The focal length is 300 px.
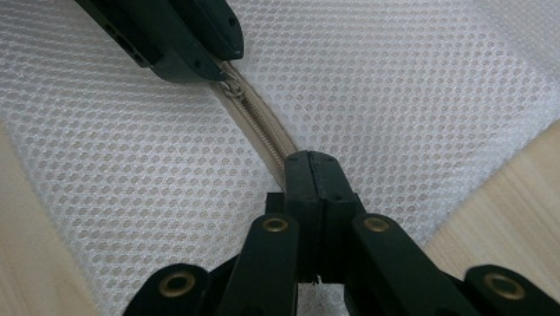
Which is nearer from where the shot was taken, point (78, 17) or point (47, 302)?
point (47, 302)

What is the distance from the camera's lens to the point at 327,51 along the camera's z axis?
0.421 ft

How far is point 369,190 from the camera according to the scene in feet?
0.33

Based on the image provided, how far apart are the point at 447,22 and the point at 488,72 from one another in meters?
0.03

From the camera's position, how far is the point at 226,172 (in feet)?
0.34

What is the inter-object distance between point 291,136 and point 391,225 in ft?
0.16

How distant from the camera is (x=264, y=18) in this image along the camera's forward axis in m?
0.13

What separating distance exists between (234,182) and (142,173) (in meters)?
0.04

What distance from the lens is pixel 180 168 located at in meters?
0.12

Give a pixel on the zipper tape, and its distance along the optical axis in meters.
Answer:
(262,129), 0.108 meters

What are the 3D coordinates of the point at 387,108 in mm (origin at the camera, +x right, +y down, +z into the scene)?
(44, -20, 123)

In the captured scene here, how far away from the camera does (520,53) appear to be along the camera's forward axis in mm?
129

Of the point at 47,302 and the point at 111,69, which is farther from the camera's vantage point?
the point at 111,69

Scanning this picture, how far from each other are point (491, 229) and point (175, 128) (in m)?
0.13

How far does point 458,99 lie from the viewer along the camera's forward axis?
124 millimetres

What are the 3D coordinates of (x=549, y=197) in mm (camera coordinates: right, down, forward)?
(104, 15, 115)

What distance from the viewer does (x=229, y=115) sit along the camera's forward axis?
121 millimetres

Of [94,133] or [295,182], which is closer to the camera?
[295,182]
